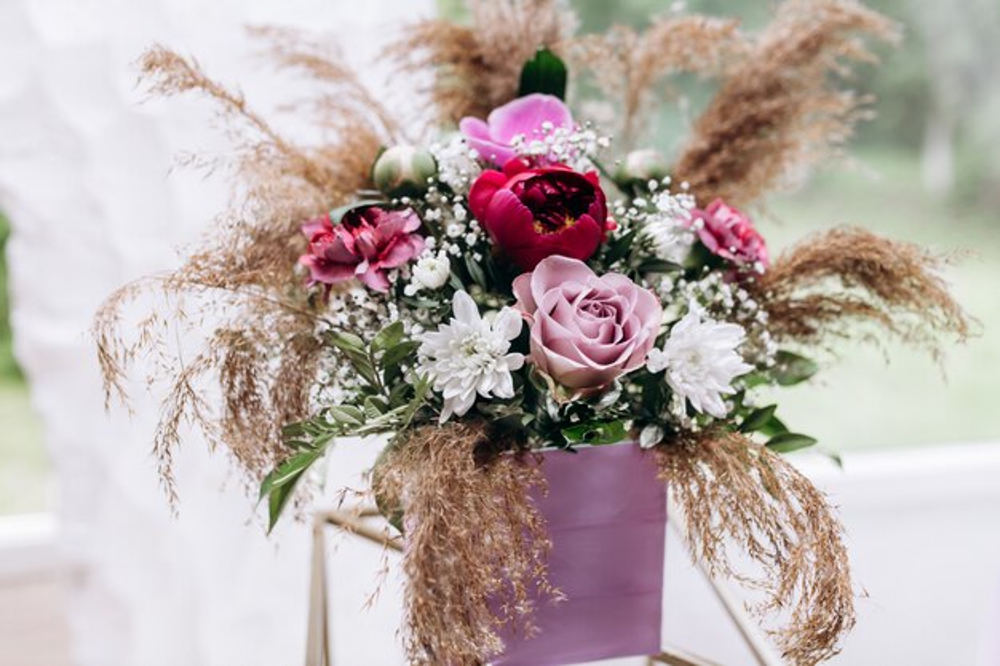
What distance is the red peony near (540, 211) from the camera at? ~71.7 cm
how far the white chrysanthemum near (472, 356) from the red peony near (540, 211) ~7.8 cm
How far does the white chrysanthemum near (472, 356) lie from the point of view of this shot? ~69.4 cm
